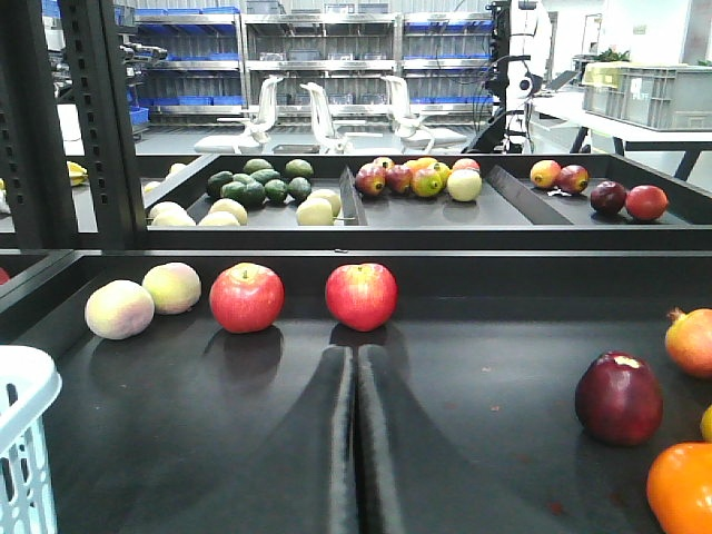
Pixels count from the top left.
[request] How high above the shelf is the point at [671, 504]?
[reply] Its height is 4.3 centimetres.
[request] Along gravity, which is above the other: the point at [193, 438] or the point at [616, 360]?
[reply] The point at [616, 360] is higher.
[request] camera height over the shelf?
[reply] The camera is at 36.4 centimetres.
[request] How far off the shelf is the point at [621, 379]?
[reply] Its height is 7.6 centimetres.
